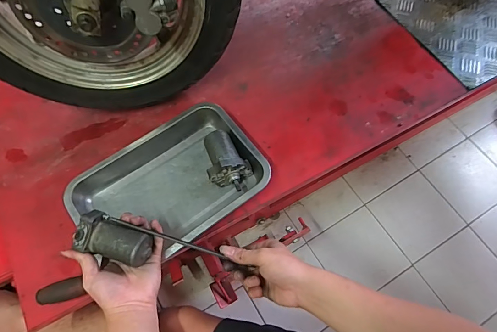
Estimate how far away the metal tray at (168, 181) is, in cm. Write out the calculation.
Endpoints: (74, 222), (237, 125)
Real size ≈ 33.1 cm
Size in the image = √((237 − 74)² + (222 − 125)²) = 190 px
Focal length ≈ 330 px
Depth = focal length × real size / size in the image = 330 × 33.1 / 190 = 57.5 cm
